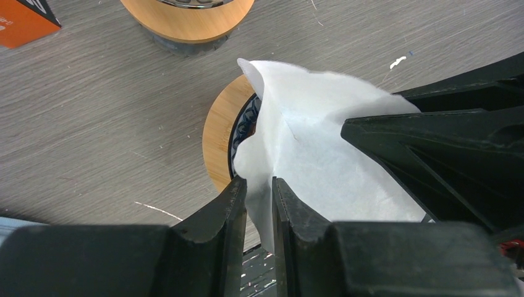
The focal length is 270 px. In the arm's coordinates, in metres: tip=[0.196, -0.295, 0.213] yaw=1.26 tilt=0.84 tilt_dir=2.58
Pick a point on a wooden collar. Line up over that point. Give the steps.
Wooden collar: pixel (217, 133)
Going straight down, the gripper lands at: (257, 182)
Gap right in the picture ~ -0.015 m
Gap up in the picture ~ 0.028 m
Picture right, in the arm's axes = (cos(yaw), sin(yaw)) = (cos(1.26), sin(1.26)) = (0.306, 0.952)
Picture up, in the arm's axes = (-sin(yaw), cos(yaw)) = (-0.952, 0.306)
Move = gap right * picture right + gap up * picture up = -0.015 * (0.306, 0.952) + 0.028 * (-0.952, 0.306) = (-0.031, -0.006) m
Goal = tip + move = (0.196, -0.295) + (-0.031, -0.006) = (0.165, -0.301) m
Distance to move = sqrt((-0.031)**2 + (-0.006)**2) = 0.032 m
Already lined up (within 0.02 m)? 0.032 >= 0.02, so no
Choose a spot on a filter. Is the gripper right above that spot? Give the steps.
Filter: pixel (315, 142)
Going straight down, the gripper lands at: (257, 182)
Gap right in the picture ~ 0.035 m
Gap up in the picture ~ 0.022 m
Picture right, in the arm's axes = (cos(yaw), sin(yaw)) = (cos(1.26), sin(1.26)) = (0.306, 0.952)
Picture up, in the arm's axes = (-sin(yaw), cos(yaw)) = (-0.952, 0.306)
Move = gap right * picture right + gap up * picture up = 0.035 * (0.306, 0.952) + 0.022 * (-0.952, 0.306) = (-0.010, 0.040) m
Goal = tip + move = (0.196, -0.295) + (-0.010, 0.040) = (0.186, -0.255) m
Distance to move = sqrt((-0.010)**2 + 0.040**2) = 0.041 m
Lined up (within 0.02 m)? 0.041 >= 0.02, so no
